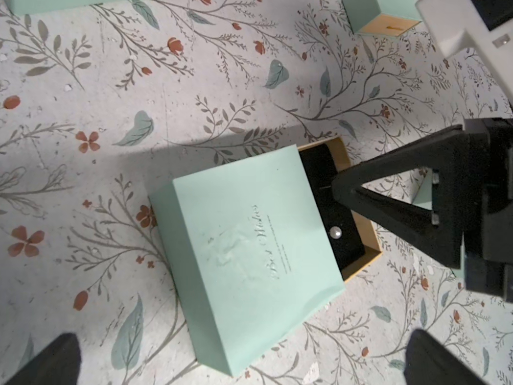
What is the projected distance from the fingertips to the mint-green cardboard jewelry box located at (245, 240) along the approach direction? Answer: Estimated 3 in.
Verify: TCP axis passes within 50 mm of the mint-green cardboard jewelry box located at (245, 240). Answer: Yes.
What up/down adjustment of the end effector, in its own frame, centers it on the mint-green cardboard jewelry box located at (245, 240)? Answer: The gripper should go 1 in down.
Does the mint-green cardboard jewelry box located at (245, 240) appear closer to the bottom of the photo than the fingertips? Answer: No.
